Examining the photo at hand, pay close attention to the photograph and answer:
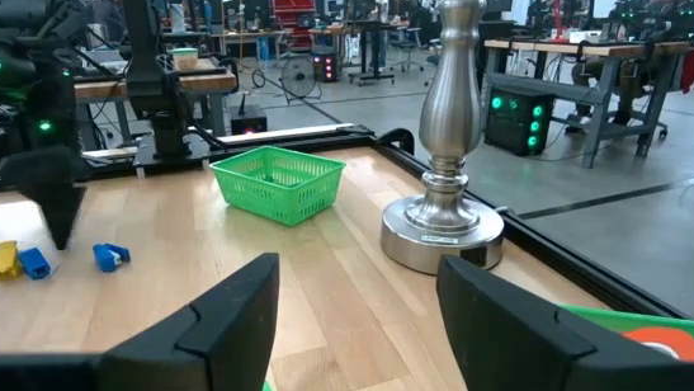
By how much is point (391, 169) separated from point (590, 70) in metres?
2.664

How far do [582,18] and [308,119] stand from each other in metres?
2.076

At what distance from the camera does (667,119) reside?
3.995 meters

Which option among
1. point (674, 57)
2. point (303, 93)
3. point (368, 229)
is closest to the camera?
point (368, 229)

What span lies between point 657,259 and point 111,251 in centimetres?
219.1

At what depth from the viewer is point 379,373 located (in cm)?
29.0

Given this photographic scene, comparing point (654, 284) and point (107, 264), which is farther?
point (654, 284)

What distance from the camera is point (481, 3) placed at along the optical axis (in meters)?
0.362

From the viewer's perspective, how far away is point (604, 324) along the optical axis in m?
0.260

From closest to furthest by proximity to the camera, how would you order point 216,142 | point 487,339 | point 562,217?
point 487,339 → point 216,142 → point 562,217

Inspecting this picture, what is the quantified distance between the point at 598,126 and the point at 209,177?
2.860 metres

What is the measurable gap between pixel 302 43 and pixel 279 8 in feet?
1.597

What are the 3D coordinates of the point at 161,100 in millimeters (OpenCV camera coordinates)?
(-291, -148, 632)

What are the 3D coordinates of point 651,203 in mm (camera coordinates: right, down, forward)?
(1715, 48, 2402)

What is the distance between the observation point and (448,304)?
9.9cm

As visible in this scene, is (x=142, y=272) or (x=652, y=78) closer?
(x=142, y=272)

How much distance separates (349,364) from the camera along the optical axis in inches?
11.69

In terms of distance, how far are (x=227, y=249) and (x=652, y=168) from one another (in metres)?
3.311

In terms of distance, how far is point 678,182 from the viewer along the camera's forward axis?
2688 mm

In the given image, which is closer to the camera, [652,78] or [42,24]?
[42,24]

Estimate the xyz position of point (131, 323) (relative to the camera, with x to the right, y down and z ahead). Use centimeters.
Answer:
(-18.3, 10.8, 33.6)

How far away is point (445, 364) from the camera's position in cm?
29.8

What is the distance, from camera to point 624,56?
227.2 cm
